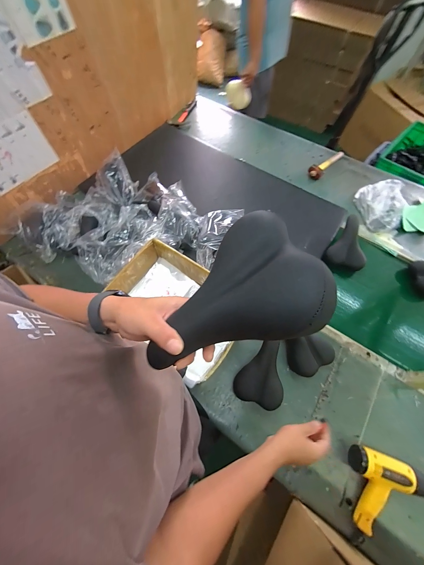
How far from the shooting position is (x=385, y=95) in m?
1.851

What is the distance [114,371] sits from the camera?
0.284 m

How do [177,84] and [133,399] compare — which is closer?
[133,399]

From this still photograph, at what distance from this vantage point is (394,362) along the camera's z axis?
2.708 ft

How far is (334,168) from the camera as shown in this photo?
3.942 feet

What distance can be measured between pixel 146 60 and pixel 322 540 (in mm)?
1831

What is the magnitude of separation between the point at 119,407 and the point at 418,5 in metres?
2.072

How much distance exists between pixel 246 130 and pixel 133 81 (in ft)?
2.211

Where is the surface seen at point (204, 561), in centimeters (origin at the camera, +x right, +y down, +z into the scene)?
(-1.1, 40.2, 31.1)

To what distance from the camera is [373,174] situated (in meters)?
1.175

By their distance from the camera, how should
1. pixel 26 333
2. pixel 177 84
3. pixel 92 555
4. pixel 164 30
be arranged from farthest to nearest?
pixel 177 84
pixel 164 30
pixel 26 333
pixel 92 555

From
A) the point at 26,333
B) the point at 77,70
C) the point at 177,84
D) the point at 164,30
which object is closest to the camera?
the point at 26,333

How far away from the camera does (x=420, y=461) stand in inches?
26.26

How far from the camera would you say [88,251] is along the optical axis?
0.850 m

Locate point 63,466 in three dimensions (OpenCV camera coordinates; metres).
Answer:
(-0.114, 0.141, 0.165)

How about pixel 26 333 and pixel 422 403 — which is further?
pixel 422 403

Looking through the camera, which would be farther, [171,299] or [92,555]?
[171,299]

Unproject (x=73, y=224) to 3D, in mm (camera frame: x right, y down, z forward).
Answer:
(-574, -243, 896)

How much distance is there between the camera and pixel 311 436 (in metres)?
0.478

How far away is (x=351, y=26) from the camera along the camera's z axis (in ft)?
5.728

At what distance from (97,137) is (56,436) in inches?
50.07

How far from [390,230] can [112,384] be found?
1.273 metres

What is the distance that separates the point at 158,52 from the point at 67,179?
0.758 metres
